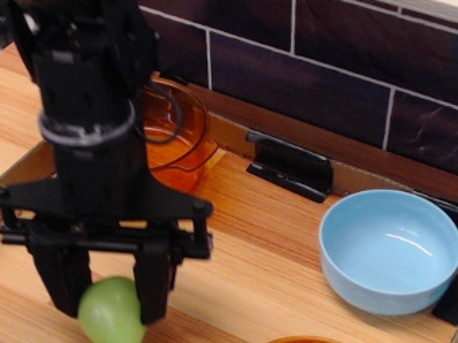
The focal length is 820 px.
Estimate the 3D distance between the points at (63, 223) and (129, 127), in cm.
7.5
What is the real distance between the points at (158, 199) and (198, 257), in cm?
3.3
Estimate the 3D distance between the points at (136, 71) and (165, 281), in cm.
10.3
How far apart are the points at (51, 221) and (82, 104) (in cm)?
7.6
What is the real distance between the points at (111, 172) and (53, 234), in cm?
5.4
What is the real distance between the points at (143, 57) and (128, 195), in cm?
6.4
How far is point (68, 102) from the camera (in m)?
0.322
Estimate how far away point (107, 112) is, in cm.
32.2
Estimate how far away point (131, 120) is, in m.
0.337
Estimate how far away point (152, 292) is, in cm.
38.7
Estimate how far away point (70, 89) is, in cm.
31.7
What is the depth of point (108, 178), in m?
0.345
